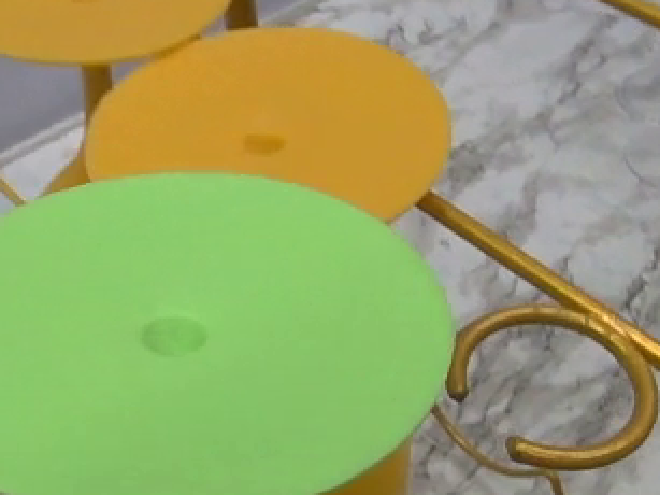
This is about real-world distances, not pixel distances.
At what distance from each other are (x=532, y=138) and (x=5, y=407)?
2.035 ft

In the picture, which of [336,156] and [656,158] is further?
[656,158]

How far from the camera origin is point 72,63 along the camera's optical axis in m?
0.191

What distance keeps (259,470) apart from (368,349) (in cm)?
2.4

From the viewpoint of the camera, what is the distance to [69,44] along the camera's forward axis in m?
0.196

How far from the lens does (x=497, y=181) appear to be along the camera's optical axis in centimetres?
65.0

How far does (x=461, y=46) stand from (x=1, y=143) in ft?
1.293

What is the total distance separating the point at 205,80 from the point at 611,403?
407 mm

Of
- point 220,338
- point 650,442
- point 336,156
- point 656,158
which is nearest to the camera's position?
point 220,338

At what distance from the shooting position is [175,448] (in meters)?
0.096

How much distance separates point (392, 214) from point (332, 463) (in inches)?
2.86

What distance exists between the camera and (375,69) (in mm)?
194

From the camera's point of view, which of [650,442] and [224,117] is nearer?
[224,117]

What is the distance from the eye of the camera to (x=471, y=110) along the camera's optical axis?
703 millimetres

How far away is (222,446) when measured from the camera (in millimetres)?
96

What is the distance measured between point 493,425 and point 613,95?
0.323 m

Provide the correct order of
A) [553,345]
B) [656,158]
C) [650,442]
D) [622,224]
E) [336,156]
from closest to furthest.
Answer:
[336,156]
[650,442]
[553,345]
[622,224]
[656,158]

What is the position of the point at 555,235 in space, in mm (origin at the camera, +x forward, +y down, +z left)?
(614, -6, -155)

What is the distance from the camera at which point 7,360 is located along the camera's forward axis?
0.105m

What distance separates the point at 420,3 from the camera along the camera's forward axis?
0.801 m

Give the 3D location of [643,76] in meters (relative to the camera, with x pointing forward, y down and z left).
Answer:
(0.727, -0.133, -0.247)

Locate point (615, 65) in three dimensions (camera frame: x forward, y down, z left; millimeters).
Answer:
(737, -144, -228)

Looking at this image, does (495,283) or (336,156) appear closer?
(336,156)
